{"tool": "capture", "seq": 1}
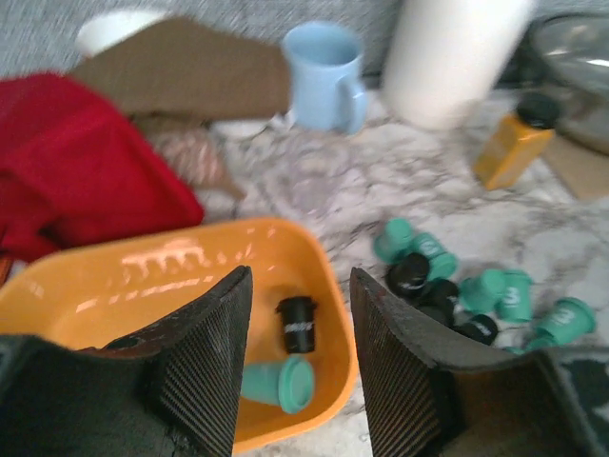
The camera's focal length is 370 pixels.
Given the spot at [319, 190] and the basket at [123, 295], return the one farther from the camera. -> The spot at [319, 190]
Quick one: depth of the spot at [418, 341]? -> 7.7 centimetres
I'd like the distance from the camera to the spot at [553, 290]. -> 36.9 centimetres
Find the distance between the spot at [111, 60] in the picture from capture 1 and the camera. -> 36.6 centimetres
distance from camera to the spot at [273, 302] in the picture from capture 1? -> 33.4 centimetres
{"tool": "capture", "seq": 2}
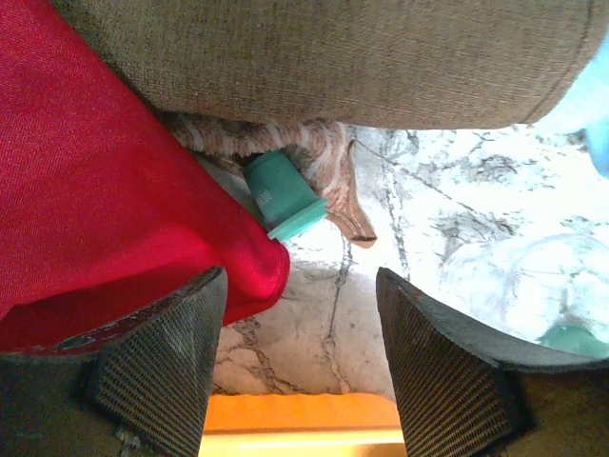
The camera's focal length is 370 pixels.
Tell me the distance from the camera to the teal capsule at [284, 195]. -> 18.9 centimetres
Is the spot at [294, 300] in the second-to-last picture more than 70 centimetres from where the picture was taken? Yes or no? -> No
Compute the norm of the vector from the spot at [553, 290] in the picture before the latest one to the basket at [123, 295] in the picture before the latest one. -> 40.9 centimetres
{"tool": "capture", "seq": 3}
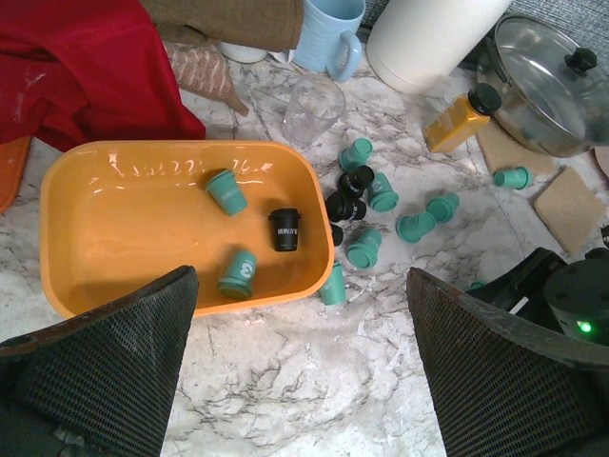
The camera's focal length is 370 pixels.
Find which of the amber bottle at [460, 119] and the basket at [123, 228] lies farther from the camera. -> The amber bottle
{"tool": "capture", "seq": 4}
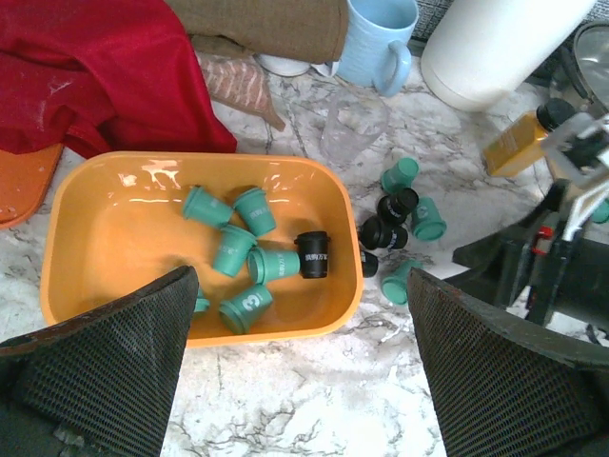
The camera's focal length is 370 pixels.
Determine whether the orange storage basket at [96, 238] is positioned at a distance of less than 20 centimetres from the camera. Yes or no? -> No
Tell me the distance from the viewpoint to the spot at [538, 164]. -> 51.5 centimetres
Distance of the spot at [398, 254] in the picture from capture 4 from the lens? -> 40.9 centimetres
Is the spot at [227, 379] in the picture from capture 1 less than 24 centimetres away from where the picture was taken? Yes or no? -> Yes
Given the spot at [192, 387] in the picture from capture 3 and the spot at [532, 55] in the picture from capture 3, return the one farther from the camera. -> The spot at [532, 55] in the picture from capture 3
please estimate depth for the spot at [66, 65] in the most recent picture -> 30.7 centimetres
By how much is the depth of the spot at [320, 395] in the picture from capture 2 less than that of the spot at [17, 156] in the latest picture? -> 13.7 centimetres
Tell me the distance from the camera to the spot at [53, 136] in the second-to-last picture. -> 34.7 centimetres
